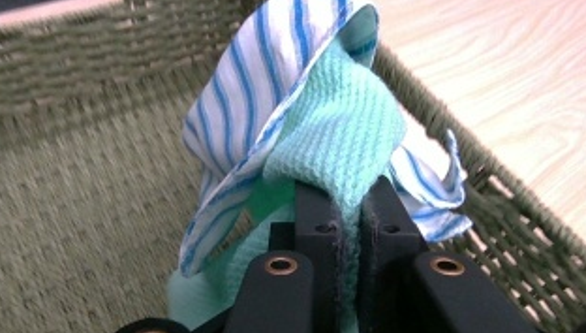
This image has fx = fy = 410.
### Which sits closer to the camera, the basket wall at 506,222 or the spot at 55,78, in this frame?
The basket wall at 506,222.

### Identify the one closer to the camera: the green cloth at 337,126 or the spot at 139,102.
The green cloth at 337,126.

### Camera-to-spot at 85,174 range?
28.3 cm.

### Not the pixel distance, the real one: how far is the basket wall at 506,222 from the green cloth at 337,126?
12.2 cm.

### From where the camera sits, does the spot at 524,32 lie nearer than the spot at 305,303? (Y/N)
N.

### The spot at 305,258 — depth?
7.2 cm.

